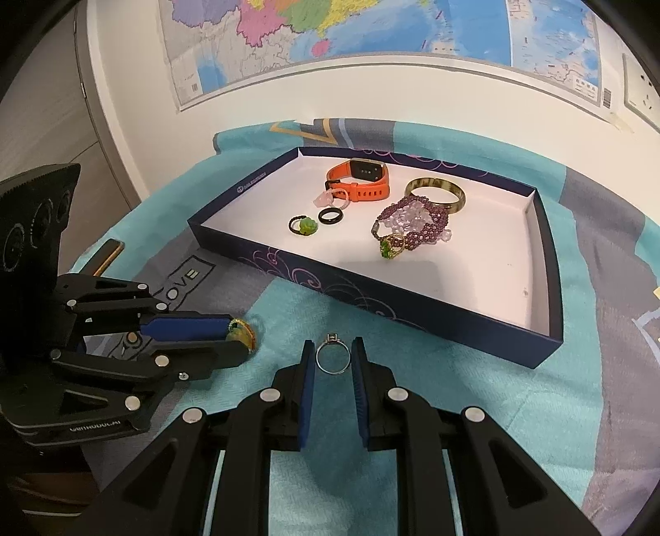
Between pixel (299,177) and pixel (328,261), which is at greater depth?
Pixel (299,177).
Find the depth of pixel (409,347). Roughly is fine.
About 134 millimetres.
How much depth separates pixel (425,82) from pixel (163,137)? Roughly is fine.
About 395 millimetres.
Give me the depth of pixel (131,265). Roughly is fine.
About 234 millimetres.
Please report the distance between the lens and pixel (144,140). Roughly is fine.
About 718 millimetres.
